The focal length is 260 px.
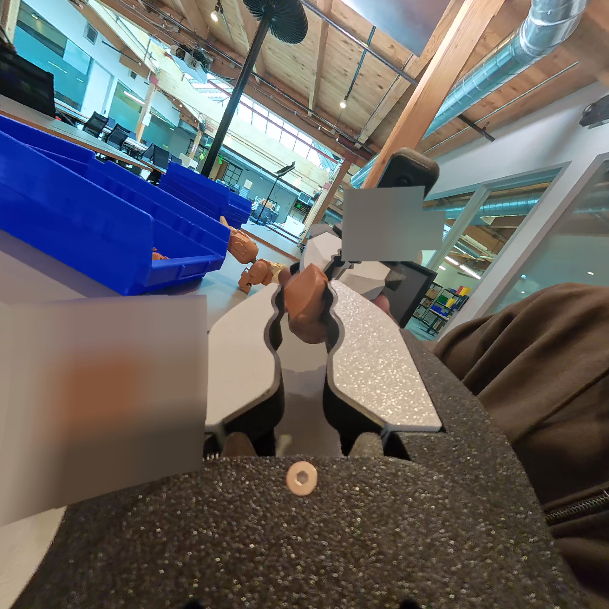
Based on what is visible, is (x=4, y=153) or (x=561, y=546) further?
(x=4, y=153)

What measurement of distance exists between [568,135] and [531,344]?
2947mm

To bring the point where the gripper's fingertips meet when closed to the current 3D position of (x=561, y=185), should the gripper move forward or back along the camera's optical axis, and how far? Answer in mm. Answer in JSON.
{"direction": "forward", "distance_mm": 1769}

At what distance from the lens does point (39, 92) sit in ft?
7.364

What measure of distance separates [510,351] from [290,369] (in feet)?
0.879

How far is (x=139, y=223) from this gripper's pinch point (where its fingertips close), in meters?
0.217

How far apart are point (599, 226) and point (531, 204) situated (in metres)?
1.745

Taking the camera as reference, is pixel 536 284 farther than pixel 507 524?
Yes

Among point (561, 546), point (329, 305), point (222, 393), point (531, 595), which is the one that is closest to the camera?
point (531, 595)

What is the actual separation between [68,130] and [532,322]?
126.68 inches

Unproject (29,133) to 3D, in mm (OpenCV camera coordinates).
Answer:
(-391, -243, 363)

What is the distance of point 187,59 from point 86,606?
6.761 metres

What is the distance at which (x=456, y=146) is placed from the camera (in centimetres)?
390.4

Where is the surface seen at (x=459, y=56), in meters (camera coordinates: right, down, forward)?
(0.950, -1.517, 1.564)

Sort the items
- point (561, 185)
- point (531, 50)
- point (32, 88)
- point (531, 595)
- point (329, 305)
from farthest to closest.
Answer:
point (32, 88) > point (561, 185) > point (531, 50) > point (329, 305) > point (531, 595)

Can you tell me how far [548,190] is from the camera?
200.7cm

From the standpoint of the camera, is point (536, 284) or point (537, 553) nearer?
point (537, 553)

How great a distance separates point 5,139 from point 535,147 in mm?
3451

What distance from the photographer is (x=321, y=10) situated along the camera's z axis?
272.2cm

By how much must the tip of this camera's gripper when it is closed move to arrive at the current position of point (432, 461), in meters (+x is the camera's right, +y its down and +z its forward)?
(0.029, 0.044, -0.088)

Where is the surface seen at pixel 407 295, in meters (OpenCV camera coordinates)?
(0.404, -0.034, 1.002)

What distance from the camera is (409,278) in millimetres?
993

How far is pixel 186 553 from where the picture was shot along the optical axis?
41 millimetres

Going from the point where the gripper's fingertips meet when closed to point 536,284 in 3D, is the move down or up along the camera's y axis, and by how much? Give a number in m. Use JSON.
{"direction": "up", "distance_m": 0.137}

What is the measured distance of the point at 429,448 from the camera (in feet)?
0.192

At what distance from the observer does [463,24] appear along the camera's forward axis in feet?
4.982

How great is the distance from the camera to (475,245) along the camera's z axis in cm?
492.5
